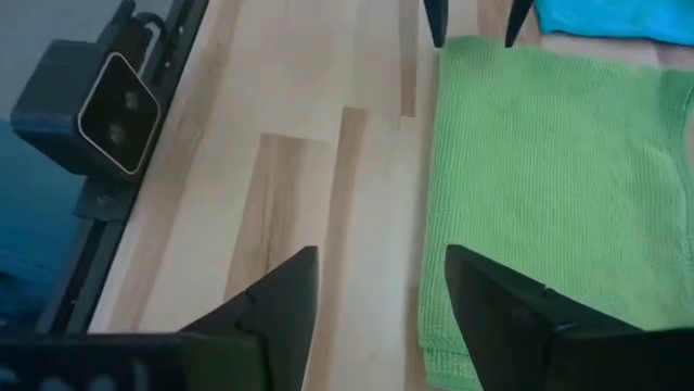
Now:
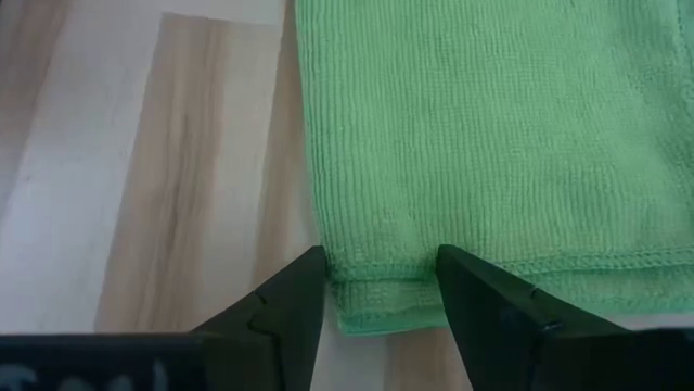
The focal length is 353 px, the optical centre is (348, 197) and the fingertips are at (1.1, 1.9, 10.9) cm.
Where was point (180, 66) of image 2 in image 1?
[272, 169]
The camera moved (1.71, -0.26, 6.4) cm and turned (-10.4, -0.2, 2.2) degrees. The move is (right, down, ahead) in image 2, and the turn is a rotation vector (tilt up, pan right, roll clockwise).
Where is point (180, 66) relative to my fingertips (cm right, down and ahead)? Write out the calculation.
In image 1: (272, 169)
Lens distortion: small
Without the rotation = (272, 169) rotated by (10.4, 0.2, -2.2) degrees = (269, 106)
Parallax in x = 269 - 180 = 89 px
Pixels from centre = 269 - 348 = -79 px
Depth = (focal length · move right - pixels from centre · move ahead) / parallax = (353 · 1.71 - (-79) · 6.4) / 89 = (603.63 - (-505.6)) / 89 = 1109.23 / 89 = 12.5 cm
Right of the camera = (x - centre x) · depth / focal length = (180 - 348) · 12.5 / 353 = -5.9 cm
Down from the camera = (y - centre y) · depth / focal length = (66 - 197) · 12.5 / 353 = -4.6 cm
Offset = (right, down, depth) - fingertips = (-5.9, -4.6, 12.5) - (1.1, 1.9, 10.9) = (-7.0, -6.5, 1.6) cm
Between the fingers? no
